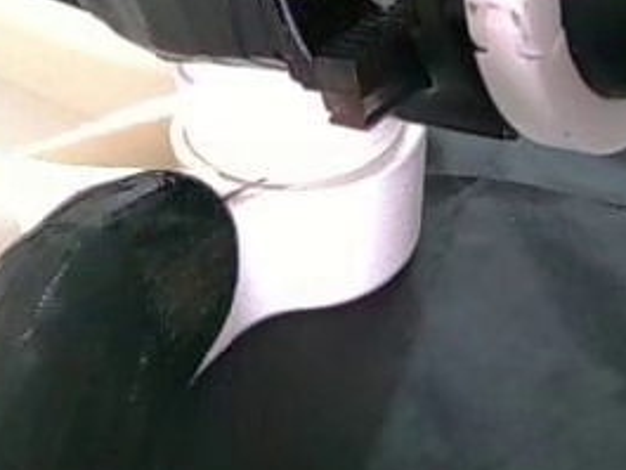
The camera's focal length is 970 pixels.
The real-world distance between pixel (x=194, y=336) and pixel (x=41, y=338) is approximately 2.5cm.
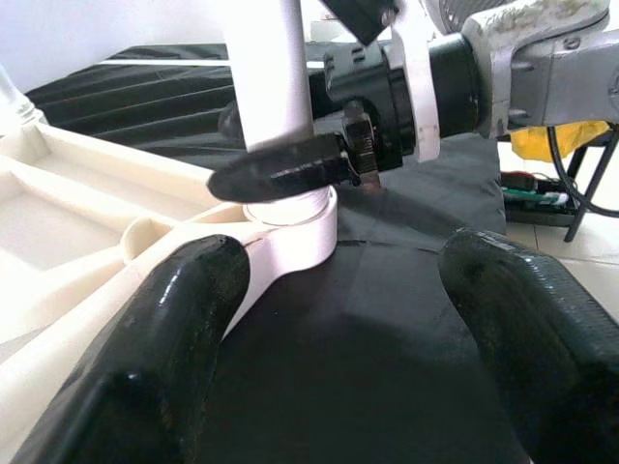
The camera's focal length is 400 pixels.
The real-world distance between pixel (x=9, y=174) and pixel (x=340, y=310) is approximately 32.1cm.
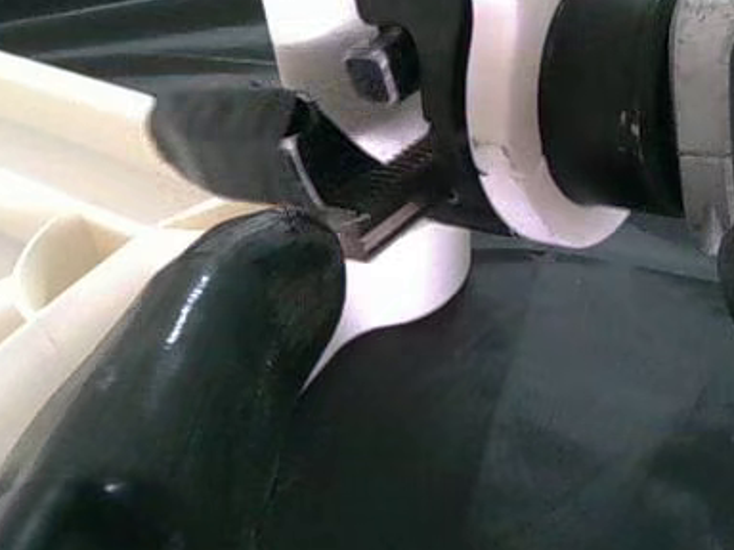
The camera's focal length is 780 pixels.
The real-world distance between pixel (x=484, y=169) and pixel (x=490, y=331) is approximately 14.1cm.
